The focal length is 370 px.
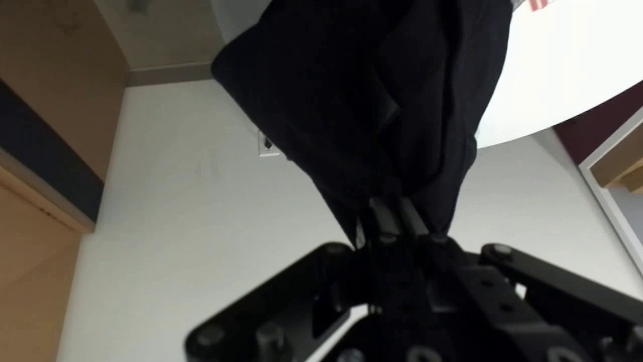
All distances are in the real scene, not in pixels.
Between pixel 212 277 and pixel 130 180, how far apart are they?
0.455 metres

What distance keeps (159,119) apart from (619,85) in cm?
138.7

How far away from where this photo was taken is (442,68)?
0.561ft

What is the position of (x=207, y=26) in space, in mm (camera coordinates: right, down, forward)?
(-430, -585, 1385)

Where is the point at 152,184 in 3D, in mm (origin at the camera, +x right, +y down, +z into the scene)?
(-572, 7, 1242)

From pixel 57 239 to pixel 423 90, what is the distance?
1176 millimetres

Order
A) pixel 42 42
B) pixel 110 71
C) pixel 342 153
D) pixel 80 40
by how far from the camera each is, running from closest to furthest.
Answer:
pixel 342 153, pixel 42 42, pixel 80 40, pixel 110 71

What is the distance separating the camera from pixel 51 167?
963mm

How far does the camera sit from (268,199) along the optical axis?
122.0 centimetres

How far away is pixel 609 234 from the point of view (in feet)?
3.891

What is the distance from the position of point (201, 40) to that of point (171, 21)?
12.3 centimetres

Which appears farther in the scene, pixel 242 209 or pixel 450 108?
pixel 242 209

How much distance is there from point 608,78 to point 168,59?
1.441 meters

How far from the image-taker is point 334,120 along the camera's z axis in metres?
0.176

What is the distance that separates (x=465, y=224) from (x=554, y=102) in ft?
1.500

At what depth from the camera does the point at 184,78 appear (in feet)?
4.864

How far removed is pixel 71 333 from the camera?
101.1 cm

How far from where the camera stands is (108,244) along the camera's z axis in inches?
44.76

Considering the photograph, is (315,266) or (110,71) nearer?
(315,266)

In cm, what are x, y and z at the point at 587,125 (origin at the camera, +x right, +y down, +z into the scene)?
(87.3, -18.5, 121.5)

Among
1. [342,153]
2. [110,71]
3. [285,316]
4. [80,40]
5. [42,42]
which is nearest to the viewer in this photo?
[285,316]

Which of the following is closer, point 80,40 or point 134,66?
point 80,40

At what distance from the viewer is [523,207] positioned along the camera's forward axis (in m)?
1.210
